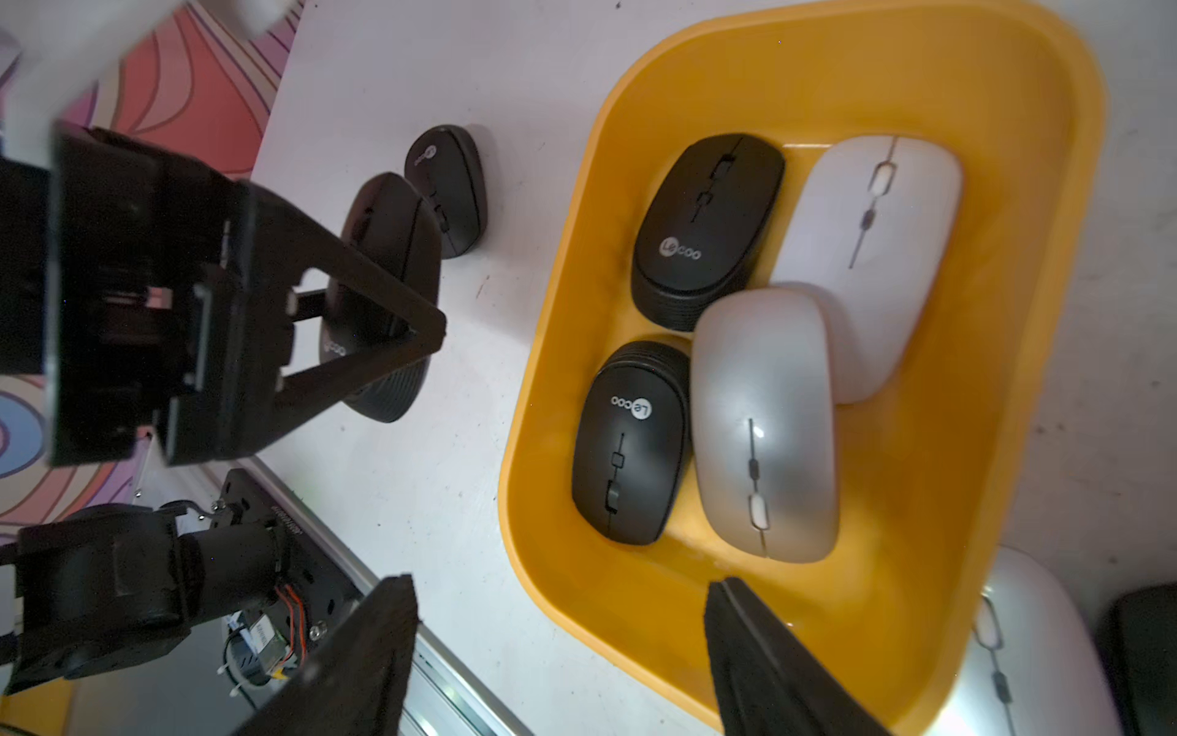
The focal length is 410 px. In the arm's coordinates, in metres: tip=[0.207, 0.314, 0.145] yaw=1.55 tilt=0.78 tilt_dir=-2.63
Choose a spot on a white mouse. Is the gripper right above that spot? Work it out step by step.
White mouse: pixel (878, 254)
Where the gripper would land: (689, 519)
Offset right in the picture: about 0.088 m
Offset up in the picture: about 0.108 m
Picture right, in the arm's axes = (cos(yaw), sin(yaw)) = (cos(1.55), sin(1.55)) = (0.021, 1.000)
Picture up, in the arm's axes = (-sin(yaw), cos(yaw)) = (-1.000, 0.021)
Move = offset right * picture right + offset up * picture up = 0.088 * (0.021, 1.000) + 0.108 * (-1.000, 0.021) = (-0.106, 0.090) m
New position = tip + move = (0.207, 0.314) + (-0.106, 0.090) = (0.101, 0.404) m
Distance to move = sqrt((-0.106)^2 + 0.090^2) = 0.139 m
Lined up (within 0.02 m)? 0.139 >= 0.02, so no
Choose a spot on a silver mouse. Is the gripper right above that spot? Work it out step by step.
Silver mouse: pixel (765, 427)
Where the gripper would land: (689, 519)
Offset right in the picture: about 0.040 m
Offset up in the picture: about 0.041 m
Picture right, in the arm's axes = (cos(yaw), sin(yaw)) = (cos(1.55), sin(1.55)) = (0.021, 1.000)
Picture up, in the arm's axes = (-sin(yaw), cos(yaw)) = (-1.000, 0.021)
Move = offset right * picture right + offset up * picture up = 0.040 * (0.021, 1.000) + 0.041 * (-1.000, 0.021) = (-0.040, 0.041) m
New position = tip + move = (0.207, 0.314) + (-0.040, 0.041) = (0.167, 0.355) m
Distance to move = sqrt((-0.040)^2 + 0.041^2) = 0.057 m
Lined up (within 0.02 m)? 0.057 >= 0.02, so no
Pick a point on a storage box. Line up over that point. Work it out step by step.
Storage box: pixel (957, 485)
Where the gripper would land: (689, 519)
Offset right in the picture: about 0.096 m
Offset up in the picture: about 0.022 m
Picture right, in the arm's axes = (cos(yaw), sin(yaw)) = (cos(1.55), sin(1.55)) = (0.021, 1.000)
Picture up, in the arm's axes = (-sin(yaw), cos(yaw)) = (-1.000, 0.021)
Move = offset right * picture right + offset up * picture up = 0.096 * (0.021, 1.000) + 0.022 * (-1.000, 0.021) = (-0.020, 0.096) m
New position = tip + move = (0.207, 0.314) + (-0.020, 0.096) = (0.187, 0.410) m
Distance to move = sqrt((-0.020)^2 + 0.096^2) = 0.098 m
Lined up before moving (within 0.02 m)? 0.098 >= 0.02, so no
